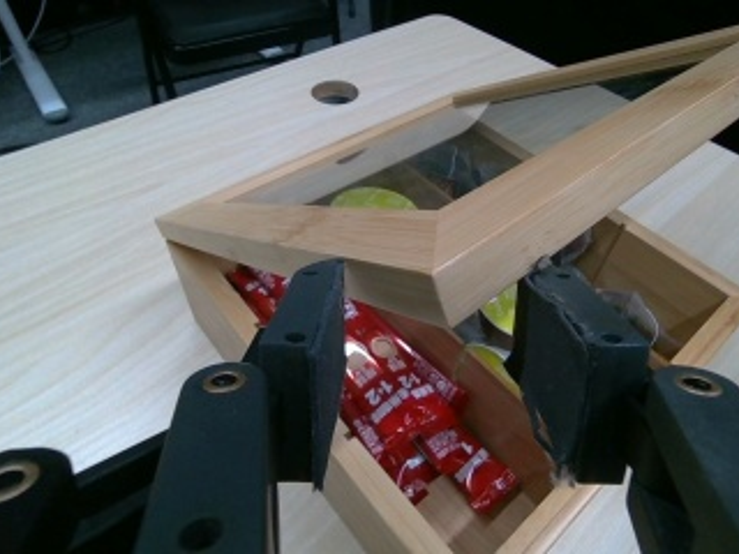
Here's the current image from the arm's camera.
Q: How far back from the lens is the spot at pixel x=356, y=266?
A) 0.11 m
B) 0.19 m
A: A
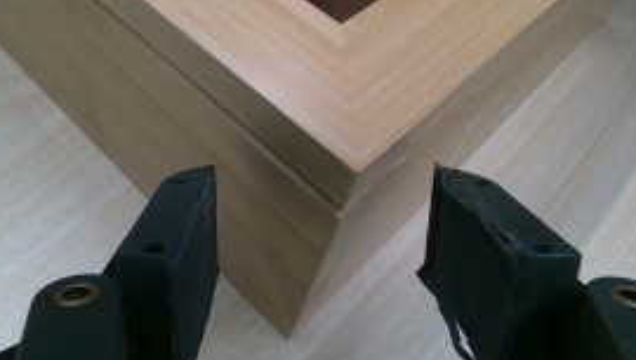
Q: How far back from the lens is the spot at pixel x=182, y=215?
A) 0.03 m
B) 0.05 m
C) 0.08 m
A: C
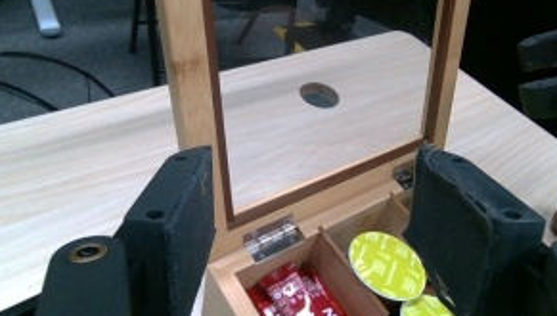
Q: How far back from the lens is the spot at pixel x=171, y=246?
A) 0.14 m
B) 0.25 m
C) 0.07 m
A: C
